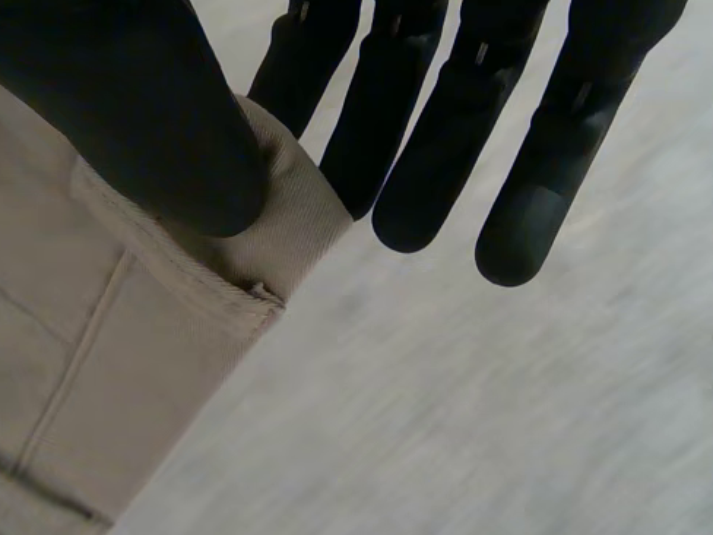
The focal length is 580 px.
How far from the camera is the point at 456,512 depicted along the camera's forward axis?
514 mm

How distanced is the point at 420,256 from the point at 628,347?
0.21 metres

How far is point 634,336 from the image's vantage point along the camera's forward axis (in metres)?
0.55

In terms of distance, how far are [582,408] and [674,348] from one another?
0.354 feet

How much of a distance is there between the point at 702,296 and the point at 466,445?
27.1 centimetres

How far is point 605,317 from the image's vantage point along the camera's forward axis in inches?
21.84

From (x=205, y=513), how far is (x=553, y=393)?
33.2cm

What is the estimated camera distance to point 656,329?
556 mm

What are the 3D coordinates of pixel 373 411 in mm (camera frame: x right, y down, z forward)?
(15, 131, 525)

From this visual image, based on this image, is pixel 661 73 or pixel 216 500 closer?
pixel 216 500

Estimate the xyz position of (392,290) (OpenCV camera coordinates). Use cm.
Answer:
(3.3, 2.1, 54.6)

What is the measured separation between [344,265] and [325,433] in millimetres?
155

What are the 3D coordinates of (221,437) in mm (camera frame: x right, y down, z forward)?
(-122, 153, 513)

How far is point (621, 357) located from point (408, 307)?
0.21 m

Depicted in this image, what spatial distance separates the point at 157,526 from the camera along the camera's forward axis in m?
0.50

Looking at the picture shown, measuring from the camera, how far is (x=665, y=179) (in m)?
0.58

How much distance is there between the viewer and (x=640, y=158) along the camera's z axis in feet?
1.93

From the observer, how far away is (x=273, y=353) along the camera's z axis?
529mm

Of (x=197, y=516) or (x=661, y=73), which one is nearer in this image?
(x=197, y=516)

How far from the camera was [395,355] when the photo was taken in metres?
0.54
